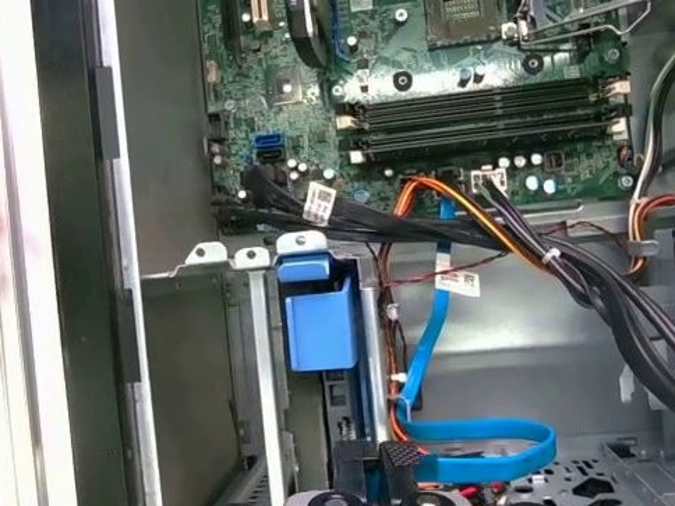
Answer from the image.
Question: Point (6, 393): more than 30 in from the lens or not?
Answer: No

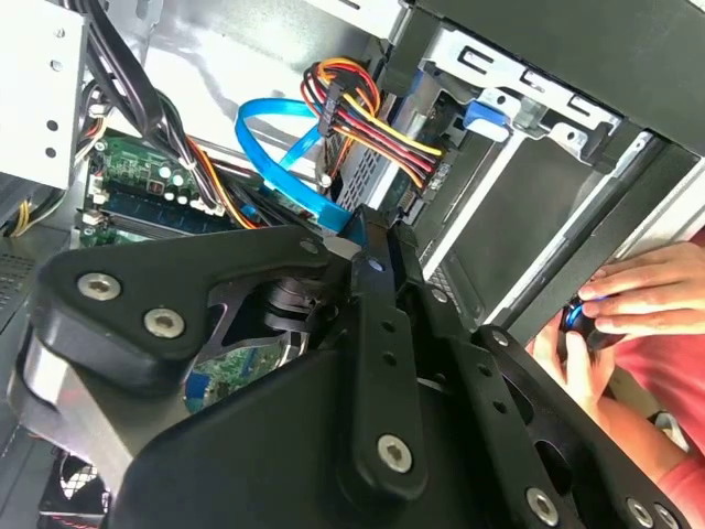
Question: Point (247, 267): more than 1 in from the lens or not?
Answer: Yes

